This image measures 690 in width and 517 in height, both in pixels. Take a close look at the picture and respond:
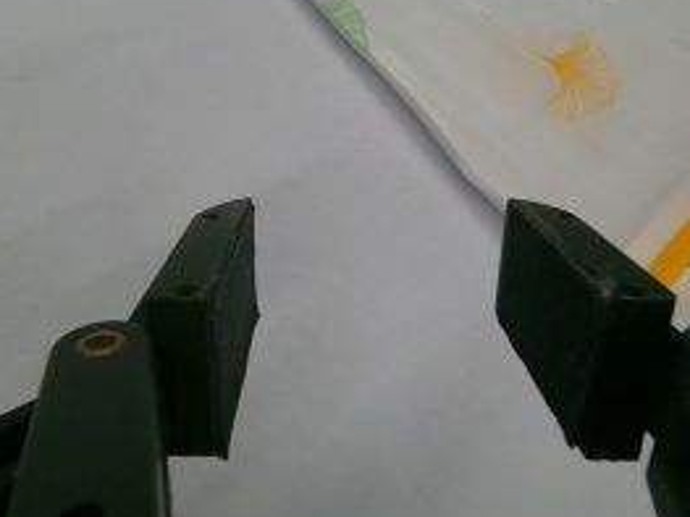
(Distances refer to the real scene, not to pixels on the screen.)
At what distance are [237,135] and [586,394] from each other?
0.134 meters

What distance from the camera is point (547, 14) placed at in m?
0.242

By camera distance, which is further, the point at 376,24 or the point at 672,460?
the point at 376,24

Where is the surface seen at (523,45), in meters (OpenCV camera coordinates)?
(0.072, -0.087, 0.230)

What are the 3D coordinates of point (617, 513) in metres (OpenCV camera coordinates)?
(0.080, 0.075, 0.173)

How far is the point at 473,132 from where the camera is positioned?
0.207 m

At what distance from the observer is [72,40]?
0.575 feet

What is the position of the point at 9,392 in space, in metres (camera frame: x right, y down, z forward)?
(-0.084, 0.033, 0.139)

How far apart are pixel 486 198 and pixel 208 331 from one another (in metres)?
0.144

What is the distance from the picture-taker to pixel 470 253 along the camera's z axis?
0.620ft

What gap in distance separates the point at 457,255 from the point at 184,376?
12.7 centimetres

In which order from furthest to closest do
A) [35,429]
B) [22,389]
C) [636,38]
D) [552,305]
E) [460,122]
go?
1. [636,38]
2. [460,122]
3. [22,389]
4. [552,305]
5. [35,429]

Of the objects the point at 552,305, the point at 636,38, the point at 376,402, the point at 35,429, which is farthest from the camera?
the point at 636,38

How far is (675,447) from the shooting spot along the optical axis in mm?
71

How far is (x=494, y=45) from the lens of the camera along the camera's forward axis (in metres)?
0.226

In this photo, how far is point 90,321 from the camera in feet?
0.491

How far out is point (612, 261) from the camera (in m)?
0.083

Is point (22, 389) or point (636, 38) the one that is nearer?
point (22, 389)

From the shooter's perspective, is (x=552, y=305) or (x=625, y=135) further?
(x=625, y=135)

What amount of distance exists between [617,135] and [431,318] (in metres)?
0.117

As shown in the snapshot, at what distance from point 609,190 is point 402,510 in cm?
13.9

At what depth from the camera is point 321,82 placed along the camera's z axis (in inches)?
7.74

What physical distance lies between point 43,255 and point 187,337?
0.327ft
